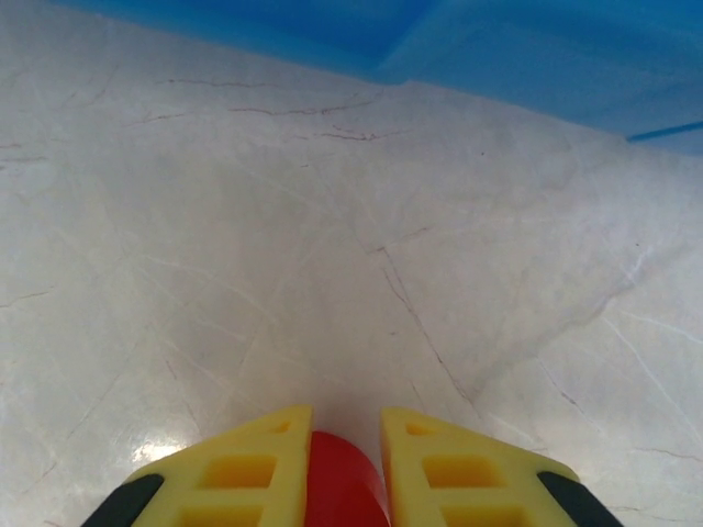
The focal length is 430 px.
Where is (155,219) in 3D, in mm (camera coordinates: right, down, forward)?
(-38, -9, 87)

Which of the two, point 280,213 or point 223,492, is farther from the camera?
point 280,213

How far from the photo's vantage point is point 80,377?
0.090m

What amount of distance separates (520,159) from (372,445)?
0.073 m

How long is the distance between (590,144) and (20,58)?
11.8 cm

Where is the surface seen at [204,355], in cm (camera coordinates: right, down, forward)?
(-3.0, 1.9, 9.2)

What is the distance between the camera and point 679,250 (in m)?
0.102

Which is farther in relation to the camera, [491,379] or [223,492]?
[491,379]

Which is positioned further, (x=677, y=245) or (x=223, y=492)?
(x=677, y=245)

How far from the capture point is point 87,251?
0.283 ft

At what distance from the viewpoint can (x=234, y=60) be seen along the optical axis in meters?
0.085

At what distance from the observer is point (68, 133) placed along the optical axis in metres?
0.083

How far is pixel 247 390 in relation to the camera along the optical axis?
0.094 meters

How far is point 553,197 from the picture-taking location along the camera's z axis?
0.096 metres

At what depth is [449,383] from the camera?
0.328 feet

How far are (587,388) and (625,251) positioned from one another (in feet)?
0.112

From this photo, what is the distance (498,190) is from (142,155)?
75mm
